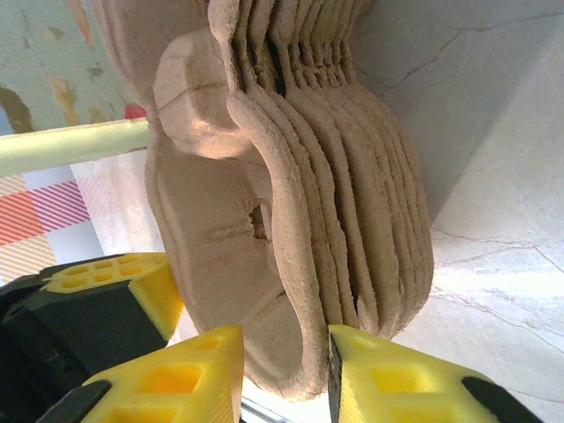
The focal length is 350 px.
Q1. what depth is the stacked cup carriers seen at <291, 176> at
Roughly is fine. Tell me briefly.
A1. 83 mm, roughly.

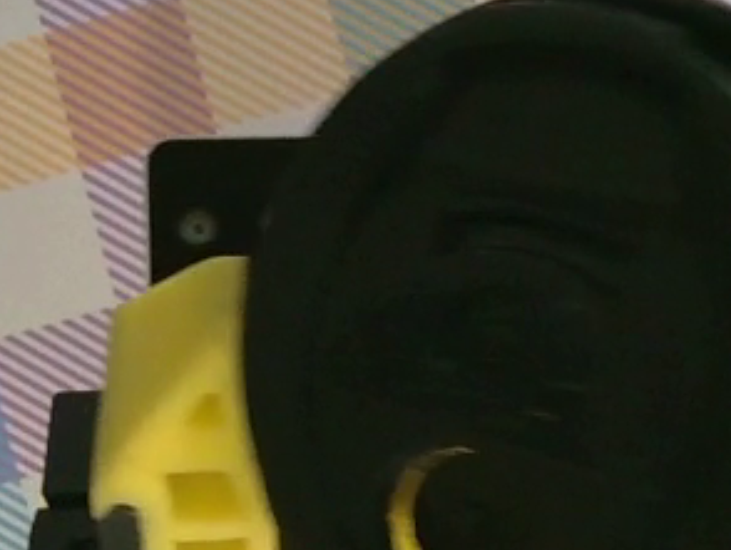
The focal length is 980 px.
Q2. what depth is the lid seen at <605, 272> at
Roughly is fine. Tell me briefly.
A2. 104 mm, roughly.

